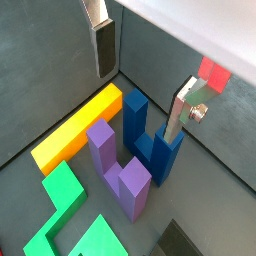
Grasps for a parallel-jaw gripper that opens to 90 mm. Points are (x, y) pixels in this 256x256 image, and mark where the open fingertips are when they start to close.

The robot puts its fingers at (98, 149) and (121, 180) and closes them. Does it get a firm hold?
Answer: No

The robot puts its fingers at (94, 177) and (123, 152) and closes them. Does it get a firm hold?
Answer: Yes

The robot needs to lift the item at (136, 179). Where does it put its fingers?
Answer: [[91, 178], [130, 144]]

